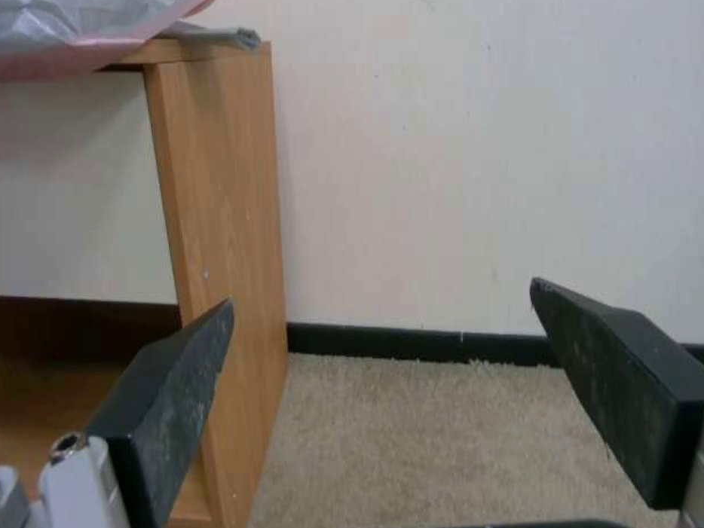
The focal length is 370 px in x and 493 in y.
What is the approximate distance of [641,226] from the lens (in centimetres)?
68.9

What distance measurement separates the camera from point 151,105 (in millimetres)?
292

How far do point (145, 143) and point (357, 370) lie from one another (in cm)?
53.2

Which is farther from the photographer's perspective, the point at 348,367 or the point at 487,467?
the point at 348,367

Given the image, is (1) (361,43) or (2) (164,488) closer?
(2) (164,488)

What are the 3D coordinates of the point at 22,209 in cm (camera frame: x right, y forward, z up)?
(-28.8, 31.8, 3.6)

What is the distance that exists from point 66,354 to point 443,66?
2.486 ft

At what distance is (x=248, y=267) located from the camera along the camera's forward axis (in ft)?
1.663

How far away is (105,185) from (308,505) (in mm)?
404

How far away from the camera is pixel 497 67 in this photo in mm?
615

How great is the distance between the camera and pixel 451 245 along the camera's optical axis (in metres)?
0.707

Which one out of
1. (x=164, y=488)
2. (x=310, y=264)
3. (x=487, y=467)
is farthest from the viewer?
(x=310, y=264)

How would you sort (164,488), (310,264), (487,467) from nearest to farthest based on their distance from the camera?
(164,488) → (487,467) → (310,264)

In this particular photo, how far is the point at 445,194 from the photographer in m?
0.679

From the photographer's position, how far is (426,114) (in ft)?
2.095

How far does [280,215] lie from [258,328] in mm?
203

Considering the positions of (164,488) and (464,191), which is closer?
(164,488)

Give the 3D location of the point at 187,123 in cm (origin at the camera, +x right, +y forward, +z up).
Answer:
(-14.9, 33.0, 9.6)

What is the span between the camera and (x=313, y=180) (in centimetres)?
67.7

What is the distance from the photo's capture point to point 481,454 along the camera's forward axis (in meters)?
0.596

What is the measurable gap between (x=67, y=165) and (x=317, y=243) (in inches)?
17.42

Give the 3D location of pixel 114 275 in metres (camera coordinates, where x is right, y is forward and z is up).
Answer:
(-0.221, 0.339, -0.008)

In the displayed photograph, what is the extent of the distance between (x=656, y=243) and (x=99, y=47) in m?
0.891
